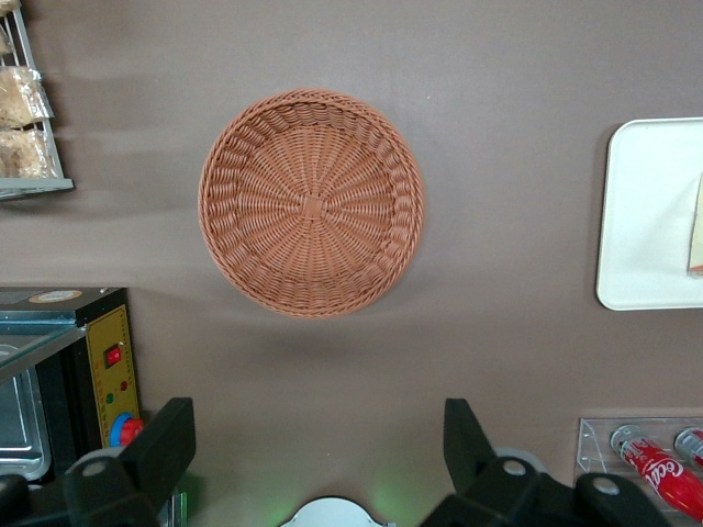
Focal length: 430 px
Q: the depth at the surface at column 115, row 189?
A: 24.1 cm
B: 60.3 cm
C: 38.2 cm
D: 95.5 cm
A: B
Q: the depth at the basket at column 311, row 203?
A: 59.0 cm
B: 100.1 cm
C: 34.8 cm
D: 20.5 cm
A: A
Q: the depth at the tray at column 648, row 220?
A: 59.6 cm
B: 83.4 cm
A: A
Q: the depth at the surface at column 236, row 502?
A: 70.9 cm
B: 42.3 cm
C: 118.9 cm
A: A
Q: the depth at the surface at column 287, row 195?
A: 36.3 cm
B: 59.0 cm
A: B
